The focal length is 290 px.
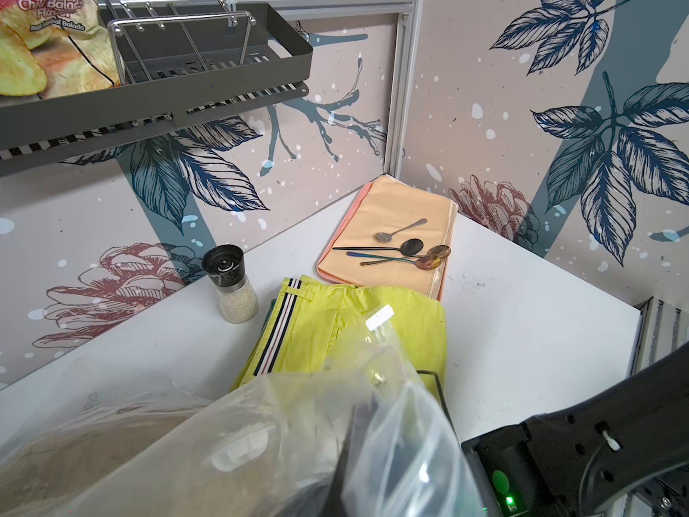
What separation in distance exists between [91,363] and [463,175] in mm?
878

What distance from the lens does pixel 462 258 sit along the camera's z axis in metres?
0.665

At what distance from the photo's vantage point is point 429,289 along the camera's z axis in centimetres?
59.1

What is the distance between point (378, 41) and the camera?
0.710 m

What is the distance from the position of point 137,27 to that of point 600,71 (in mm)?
728

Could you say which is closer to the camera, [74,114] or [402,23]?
[74,114]

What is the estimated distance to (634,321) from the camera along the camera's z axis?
54.0 centimetres

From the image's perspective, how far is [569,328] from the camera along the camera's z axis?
53.3 cm

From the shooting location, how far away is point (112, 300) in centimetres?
56.4

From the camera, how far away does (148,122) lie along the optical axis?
13.62 inches

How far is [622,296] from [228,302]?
855 mm

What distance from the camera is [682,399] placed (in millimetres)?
155

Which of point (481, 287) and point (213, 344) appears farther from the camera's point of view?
point (481, 287)

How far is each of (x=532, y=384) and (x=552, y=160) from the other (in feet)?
1.489

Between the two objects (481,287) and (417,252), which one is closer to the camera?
(481,287)

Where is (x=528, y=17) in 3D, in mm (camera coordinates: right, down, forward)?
(359, -439, 526)

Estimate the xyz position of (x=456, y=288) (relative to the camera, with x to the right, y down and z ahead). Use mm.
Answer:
(243, 59, 607)

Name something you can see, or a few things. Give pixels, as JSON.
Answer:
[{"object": "zip slider", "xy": [379, 317]}, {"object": "white valve disc", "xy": [243, 451]}]
